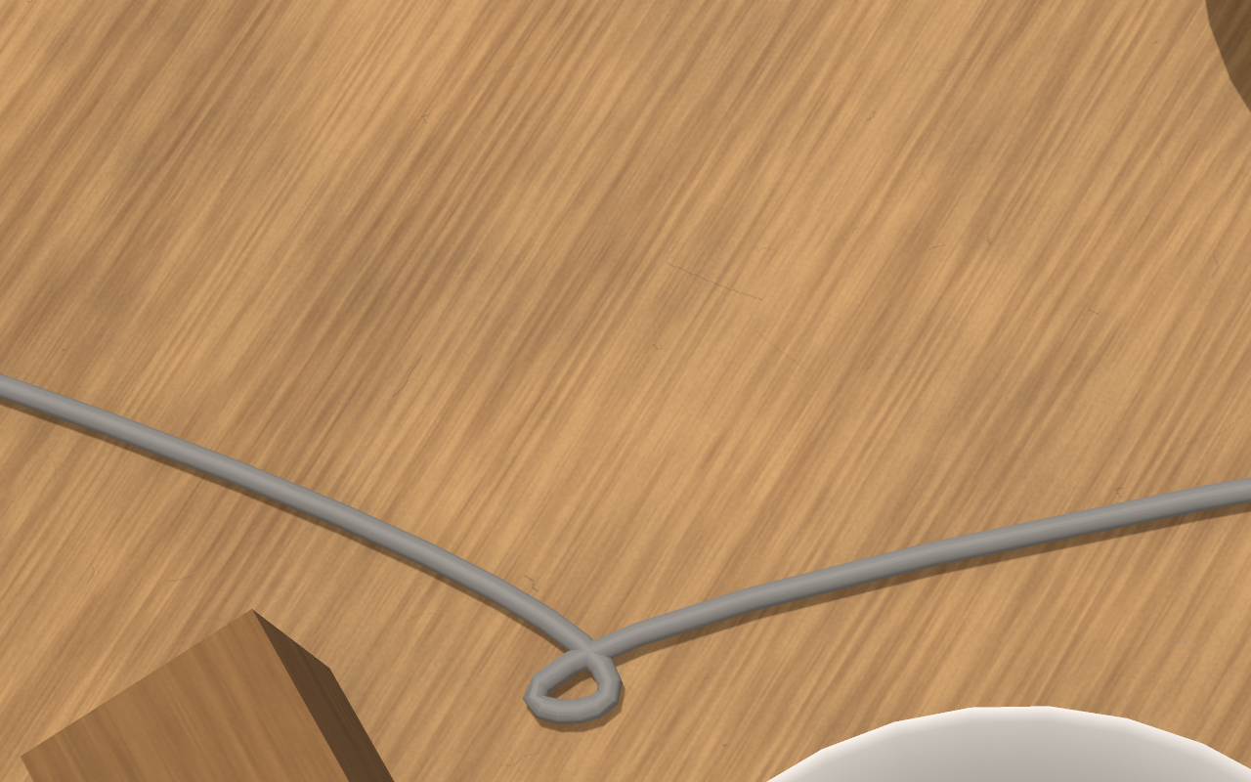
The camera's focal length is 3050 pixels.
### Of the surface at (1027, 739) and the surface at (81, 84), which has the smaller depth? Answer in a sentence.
Checking the surface at (1027, 739) against the surface at (81, 84), the one with less depth is the surface at (1027, 739).

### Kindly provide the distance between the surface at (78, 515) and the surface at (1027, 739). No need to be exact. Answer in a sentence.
distance from the surface at (78, 515) to the surface at (1027, 739) is roughly 204 mm

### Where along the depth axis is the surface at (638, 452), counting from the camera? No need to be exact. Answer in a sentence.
The surface at (638, 452) has a depth from the camera of 614 mm.

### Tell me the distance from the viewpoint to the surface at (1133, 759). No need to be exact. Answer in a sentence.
From where the picture was taken, the surface at (1133, 759) is about 561 mm away.

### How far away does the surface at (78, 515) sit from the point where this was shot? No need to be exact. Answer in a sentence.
The surface at (78, 515) is at a depth of 634 mm.

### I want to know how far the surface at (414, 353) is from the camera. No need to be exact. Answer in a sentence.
In this image, the depth of the surface at (414, 353) is roughly 630 mm.

